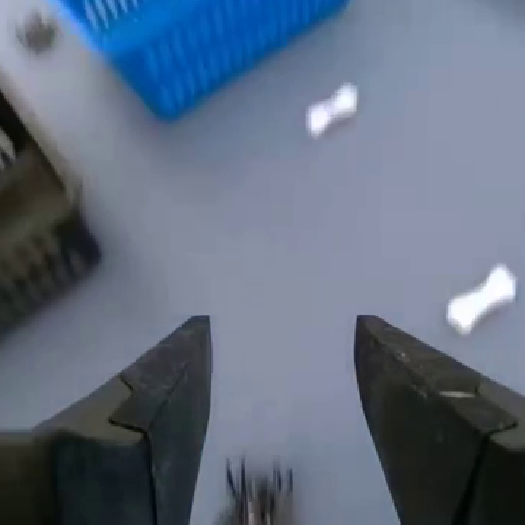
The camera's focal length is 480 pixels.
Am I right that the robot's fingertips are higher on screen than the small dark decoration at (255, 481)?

yes

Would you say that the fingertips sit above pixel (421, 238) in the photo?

no

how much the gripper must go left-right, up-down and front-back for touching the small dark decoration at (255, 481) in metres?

left 0.005 metres, then down 0.068 metres, then forward 0.026 metres

